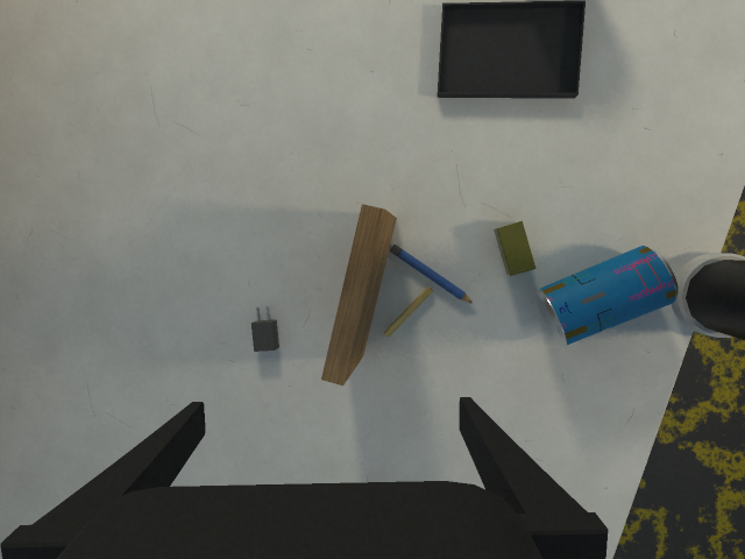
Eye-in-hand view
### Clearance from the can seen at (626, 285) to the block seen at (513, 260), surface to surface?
Approx. 21 mm.

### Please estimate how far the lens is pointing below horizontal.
Approx. 81°.

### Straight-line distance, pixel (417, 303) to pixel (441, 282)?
Approx. 38 mm.

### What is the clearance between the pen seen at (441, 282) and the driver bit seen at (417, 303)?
Approx. 8 mm.

